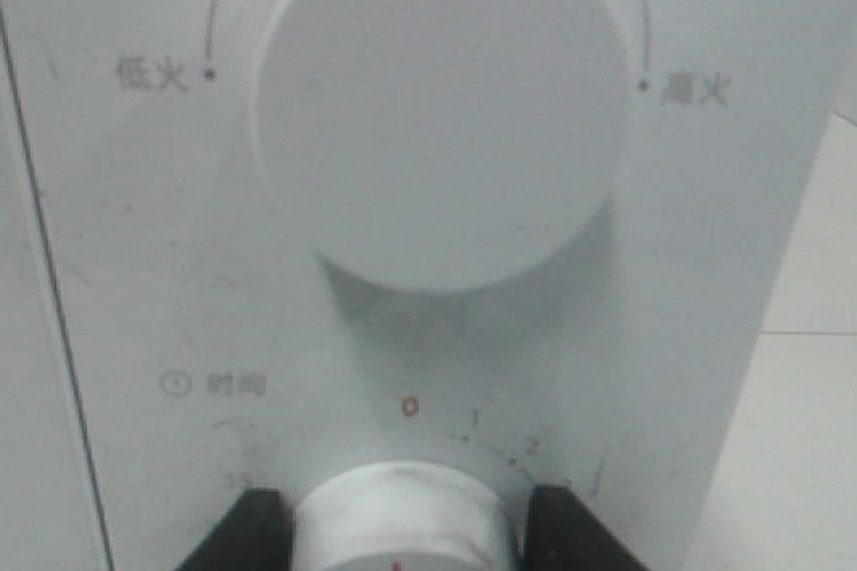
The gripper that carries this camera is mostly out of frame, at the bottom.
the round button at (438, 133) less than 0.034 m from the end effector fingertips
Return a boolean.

False

